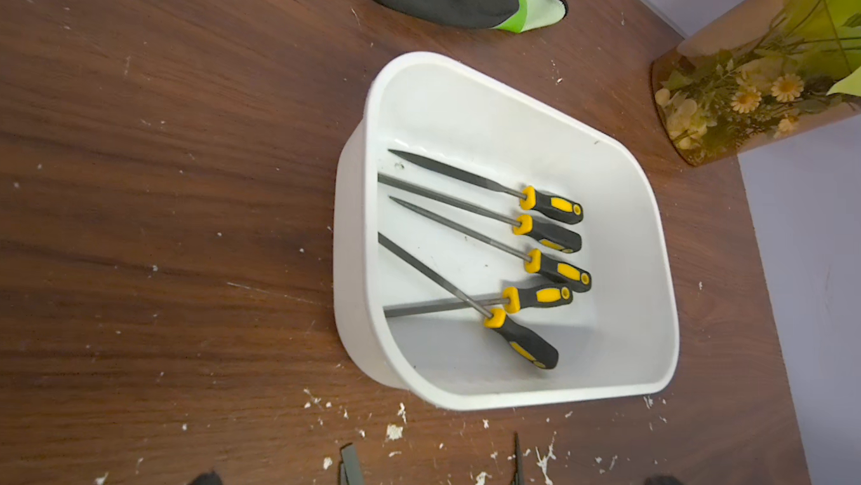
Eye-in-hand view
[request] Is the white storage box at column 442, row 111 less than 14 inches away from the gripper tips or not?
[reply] Yes
